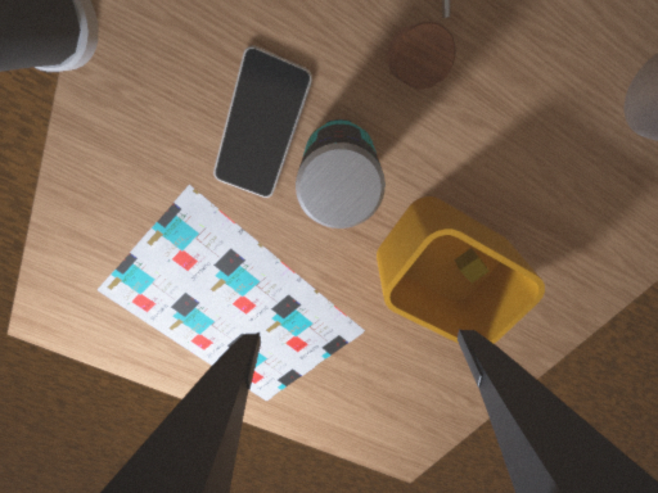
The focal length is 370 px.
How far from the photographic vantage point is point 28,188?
52.81 inches

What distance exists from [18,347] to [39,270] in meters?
1.691

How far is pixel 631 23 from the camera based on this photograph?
33.7 centimetres

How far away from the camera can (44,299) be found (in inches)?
19.80

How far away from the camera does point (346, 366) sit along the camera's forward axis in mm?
551

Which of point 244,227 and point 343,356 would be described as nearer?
point 244,227

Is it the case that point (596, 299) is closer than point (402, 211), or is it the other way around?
point (402, 211)

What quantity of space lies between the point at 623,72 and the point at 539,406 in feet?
1.284

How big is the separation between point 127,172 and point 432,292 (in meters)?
0.387

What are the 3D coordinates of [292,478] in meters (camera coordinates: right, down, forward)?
(-0.215, 1.361, 2.182)

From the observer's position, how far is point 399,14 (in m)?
0.337

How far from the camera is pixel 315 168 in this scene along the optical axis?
295mm

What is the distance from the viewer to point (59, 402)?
6.238 ft

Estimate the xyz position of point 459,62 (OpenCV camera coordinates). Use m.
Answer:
(0.124, -0.176, 0.355)

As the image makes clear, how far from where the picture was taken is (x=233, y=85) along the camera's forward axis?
1.210 feet

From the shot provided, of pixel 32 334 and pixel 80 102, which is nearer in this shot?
pixel 80 102

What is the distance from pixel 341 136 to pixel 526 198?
24.3 cm
